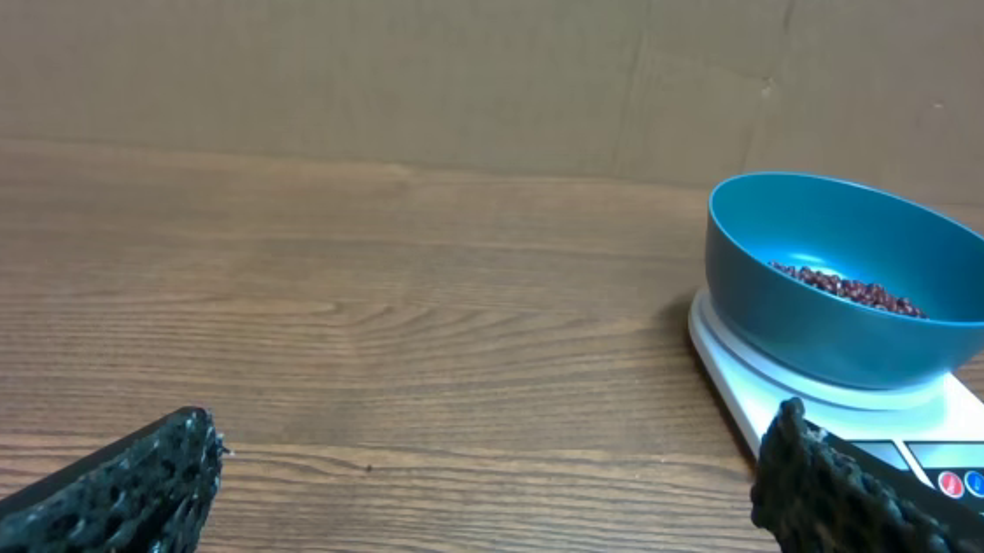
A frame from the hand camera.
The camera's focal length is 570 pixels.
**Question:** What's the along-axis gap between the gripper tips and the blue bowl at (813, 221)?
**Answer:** 30.0 centimetres ahead.

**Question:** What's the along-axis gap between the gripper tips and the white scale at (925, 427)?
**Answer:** 16.3 centimetres ahead.

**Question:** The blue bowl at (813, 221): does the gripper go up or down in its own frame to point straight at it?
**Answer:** In gripper coordinates, pointing straight at the blue bowl at (813, 221) requires the gripper to move down.

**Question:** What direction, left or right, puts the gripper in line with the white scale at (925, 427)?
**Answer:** I'm going with right.

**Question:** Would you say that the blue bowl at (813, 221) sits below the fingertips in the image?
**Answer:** No.

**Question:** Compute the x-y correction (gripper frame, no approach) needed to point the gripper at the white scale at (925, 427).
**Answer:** Move the gripper 23.6 centimetres right and 15.7 centimetres down.

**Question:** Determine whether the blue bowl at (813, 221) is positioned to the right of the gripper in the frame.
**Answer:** yes

